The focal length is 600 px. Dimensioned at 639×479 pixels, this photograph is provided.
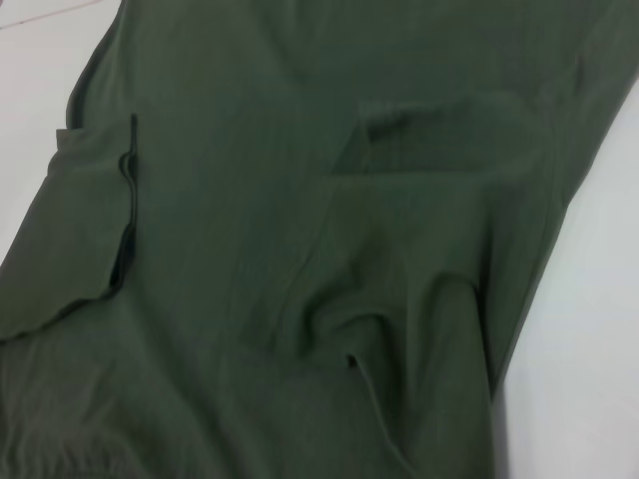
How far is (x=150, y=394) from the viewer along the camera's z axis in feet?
1.248

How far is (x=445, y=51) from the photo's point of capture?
354mm

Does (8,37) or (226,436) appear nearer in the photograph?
(226,436)

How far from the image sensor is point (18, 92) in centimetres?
72.1

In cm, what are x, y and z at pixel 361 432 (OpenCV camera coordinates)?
(1.7, 9.1, 28.9)

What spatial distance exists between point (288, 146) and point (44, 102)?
0.407 metres

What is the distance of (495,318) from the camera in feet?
0.892

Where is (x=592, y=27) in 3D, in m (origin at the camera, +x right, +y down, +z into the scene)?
(0.134, -0.108, 0.308)

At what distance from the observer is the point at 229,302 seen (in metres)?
0.374

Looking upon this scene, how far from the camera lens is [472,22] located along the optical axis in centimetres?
35.2

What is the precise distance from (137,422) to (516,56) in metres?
0.307

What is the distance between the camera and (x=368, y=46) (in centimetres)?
39.2

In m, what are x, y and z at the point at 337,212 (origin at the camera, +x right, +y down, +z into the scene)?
(0.007, -0.017, 0.351)

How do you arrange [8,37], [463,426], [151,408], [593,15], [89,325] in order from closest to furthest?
[463,426], [593,15], [151,408], [89,325], [8,37]

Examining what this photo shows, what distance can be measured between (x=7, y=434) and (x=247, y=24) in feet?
1.180

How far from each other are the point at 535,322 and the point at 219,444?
18.1cm

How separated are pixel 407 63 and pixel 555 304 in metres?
0.176

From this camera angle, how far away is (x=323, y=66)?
0.407m

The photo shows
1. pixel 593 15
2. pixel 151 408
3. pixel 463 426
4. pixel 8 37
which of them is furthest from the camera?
pixel 8 37

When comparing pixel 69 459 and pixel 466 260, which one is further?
pixel 69 459

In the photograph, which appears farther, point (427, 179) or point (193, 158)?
point (193, 158)

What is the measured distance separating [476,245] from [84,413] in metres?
0.288

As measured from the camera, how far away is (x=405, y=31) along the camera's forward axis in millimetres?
378
